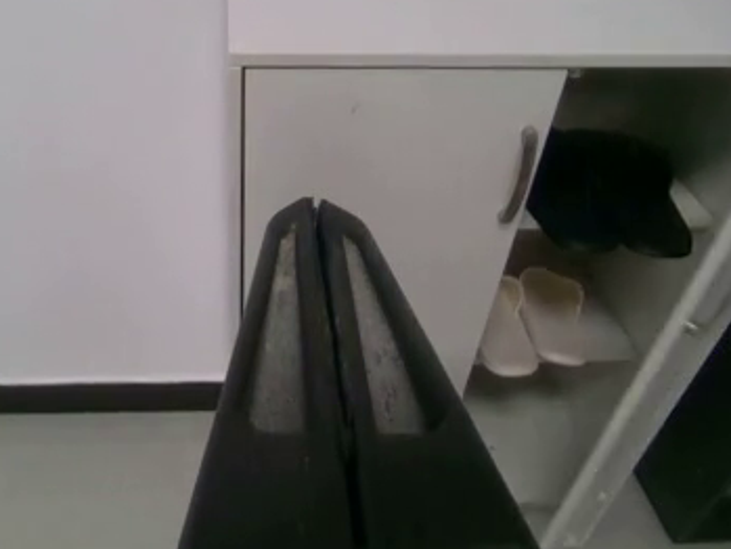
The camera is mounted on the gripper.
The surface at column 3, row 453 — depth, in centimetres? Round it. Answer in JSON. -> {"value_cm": 111}
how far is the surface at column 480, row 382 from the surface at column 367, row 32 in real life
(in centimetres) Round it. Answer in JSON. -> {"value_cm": 75}
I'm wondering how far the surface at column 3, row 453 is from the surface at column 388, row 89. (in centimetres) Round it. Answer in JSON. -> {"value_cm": 97}
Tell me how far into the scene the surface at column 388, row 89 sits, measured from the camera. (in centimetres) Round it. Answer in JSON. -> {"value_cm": 55}
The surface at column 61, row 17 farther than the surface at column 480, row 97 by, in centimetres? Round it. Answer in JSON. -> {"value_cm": 18}
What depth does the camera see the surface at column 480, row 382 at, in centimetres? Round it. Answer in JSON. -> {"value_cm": 119}
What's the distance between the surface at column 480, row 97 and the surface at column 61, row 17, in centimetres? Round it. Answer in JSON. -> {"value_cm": 50}
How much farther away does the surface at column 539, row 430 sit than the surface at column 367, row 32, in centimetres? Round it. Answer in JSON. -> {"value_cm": 60}
